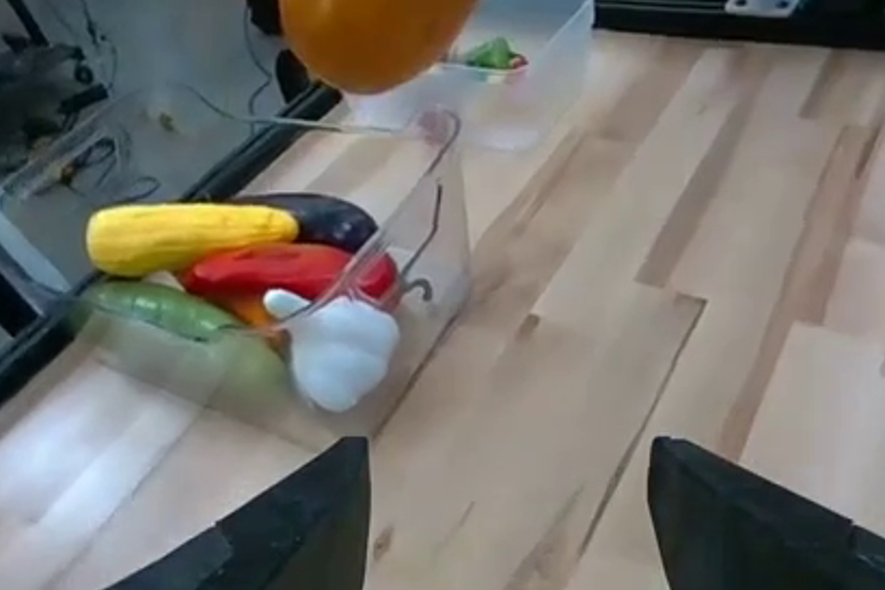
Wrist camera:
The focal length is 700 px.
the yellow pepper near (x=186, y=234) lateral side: Left.
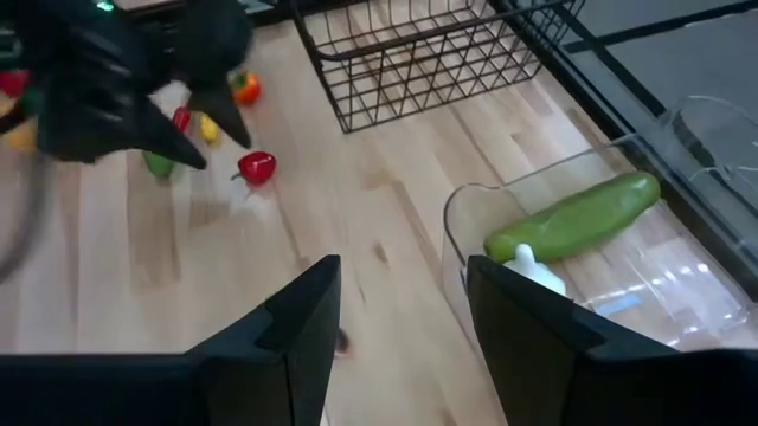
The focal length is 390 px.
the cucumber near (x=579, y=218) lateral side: Right.
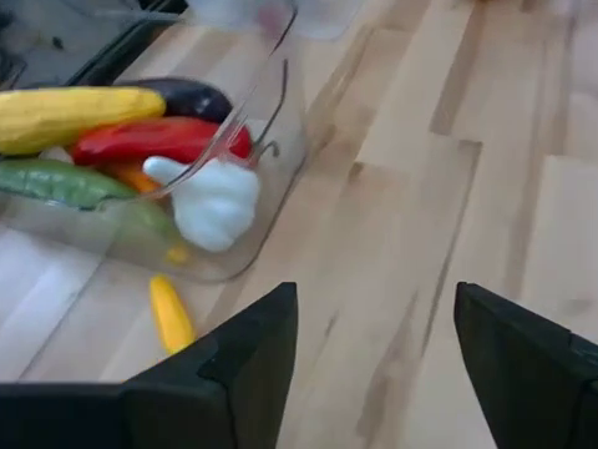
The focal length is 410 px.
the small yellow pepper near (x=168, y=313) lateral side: Left.
